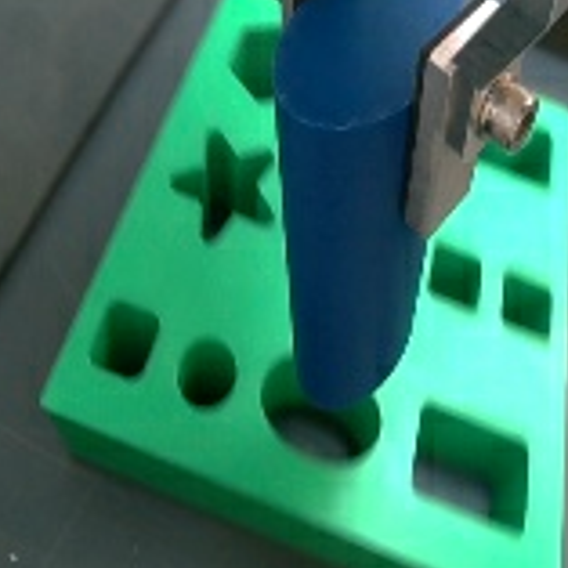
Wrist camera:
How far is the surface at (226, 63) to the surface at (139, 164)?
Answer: 3.1 inches
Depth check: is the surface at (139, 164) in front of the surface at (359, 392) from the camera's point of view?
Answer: no
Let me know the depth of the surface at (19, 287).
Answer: Looks like 13.1 inches.
